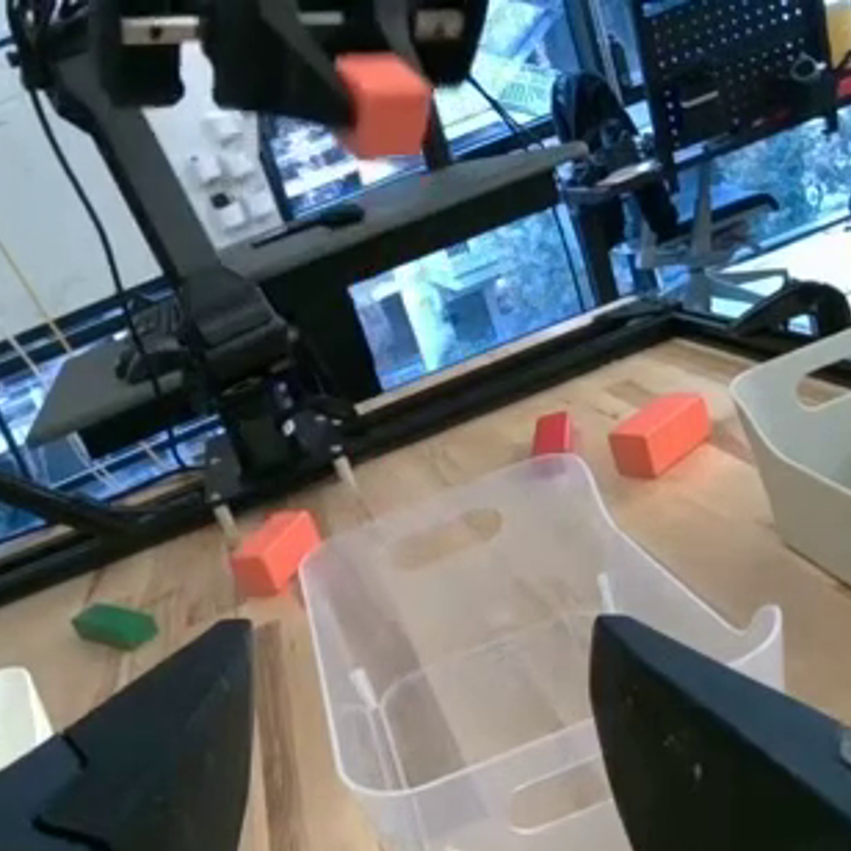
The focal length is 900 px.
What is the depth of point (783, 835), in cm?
6.7
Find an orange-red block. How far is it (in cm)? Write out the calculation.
Location: (390, 92)
Edges: (384, 53), (384, 156)
Size in the image = 156 - 53 = 103 px
Real size ≈ 4.0 cm
Distance from the camera = focal length * real size / size in the image = 900 * 4.0 / 103 = 35.0 cm
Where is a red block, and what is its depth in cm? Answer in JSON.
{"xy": [556, 432], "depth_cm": 63.3}
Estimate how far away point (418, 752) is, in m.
0.39
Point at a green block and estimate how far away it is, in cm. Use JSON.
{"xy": [114, 625], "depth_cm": 60.0}
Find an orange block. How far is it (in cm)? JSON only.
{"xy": [653, 440], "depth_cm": 54.0}
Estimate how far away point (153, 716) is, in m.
0.08
